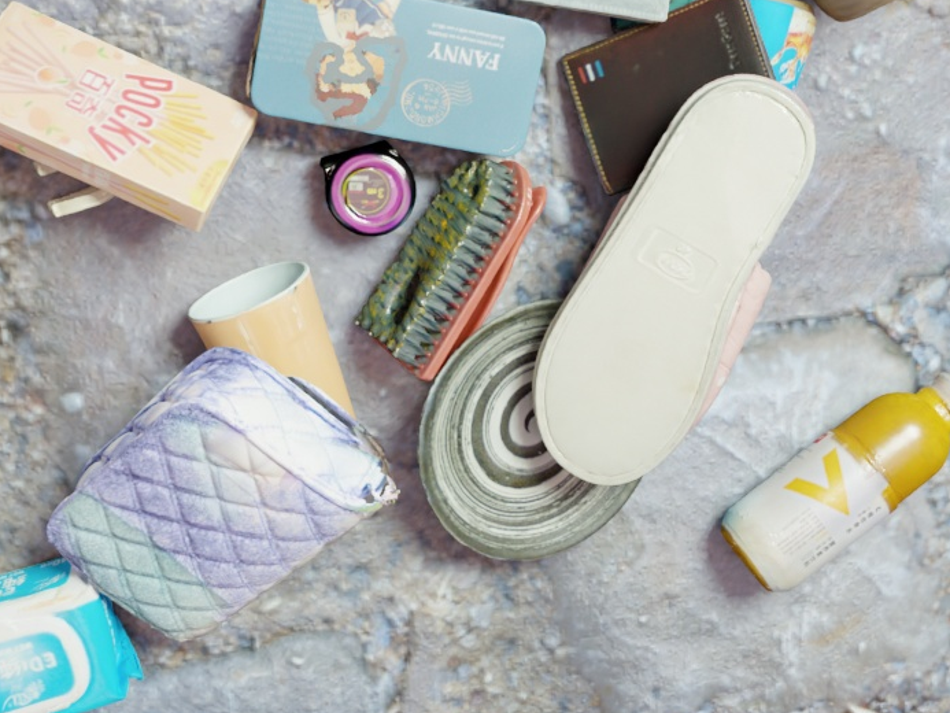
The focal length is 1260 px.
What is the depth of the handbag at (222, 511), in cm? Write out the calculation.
Opposite edges: (111, 601), (327, 396)
Physical size parallel to the image plane ≈ 17.7 cm
Size in pixels = √((327 - 111)² + (601 - 396)²) = 298 px
Distance = focal length · physical size / size in pixels = 1260 · 17.7 / 298 = 74.8 cm
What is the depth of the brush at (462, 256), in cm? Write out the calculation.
Opposite edges: (521, 164), (395, 358)
Physical size parallel to the image plane ≈ 14.6 cm
Size in pixels = √((521 - 395)² + (358 - 164)²) = 231 px
Distance = focal length · physical size / size in pixels = 1260 · 14.6 / 231 = 79.6 cm
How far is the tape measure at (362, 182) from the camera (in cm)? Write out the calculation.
Opposite edges: (324, 186), (416, 186)
Physical size parallel to the image plane ≈ 5.7 cm
Size in pixels = 416 - 324 = 92 px
Distance = focal length · physical size / size in pixels = 1260 · 5.7 / 92 = 78.1 cm
